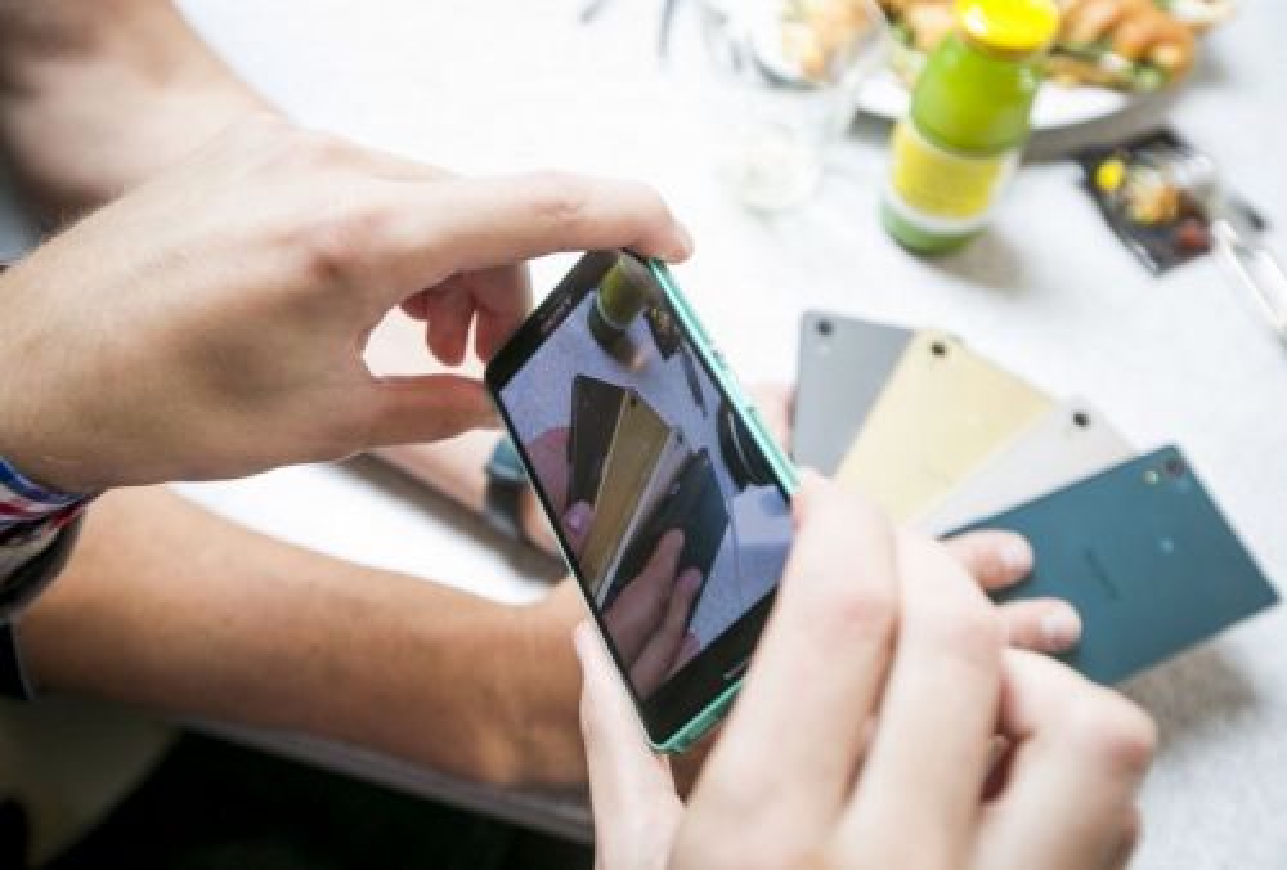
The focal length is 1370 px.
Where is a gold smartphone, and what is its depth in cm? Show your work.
Position in the image: (935, 425)
Opposite edges: (858, 490), (1002, 369)
Apparent size = √((1002 − 858)² + (490 − 369)²) = 188 px
Physical size ≈ 7.2 cm
Depth = focal length × physical size / apparent size = 1370 × 7.2 / 188 = 52.5 cm
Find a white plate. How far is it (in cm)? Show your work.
Position in the image: (1043, 114)
Opposite edges: (858, 96), (1138, 104)
Apparent size = √((1138 − 858)² + (104 − 96)²) = 280 px
Physical size ≈ 12.5 cm
Depth = focal length × physical size / apparent size = 1370 × 12.5 / 280 = 61.2 cm
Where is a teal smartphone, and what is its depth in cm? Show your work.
Position in the image: (652, 482)
Opposite edges: (585, 256), (719, 719)
Apparent size = √((719 − 585)² + (719 − 256)²) = 482 px
Physical size ≈ 14.8 cm
Depth = focal length × physical size / apparent size = 1370 × 14.8 / 482 = 42.1 cm
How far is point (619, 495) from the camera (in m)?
0.438
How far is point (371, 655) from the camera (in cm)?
50.0
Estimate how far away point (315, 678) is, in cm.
49.8
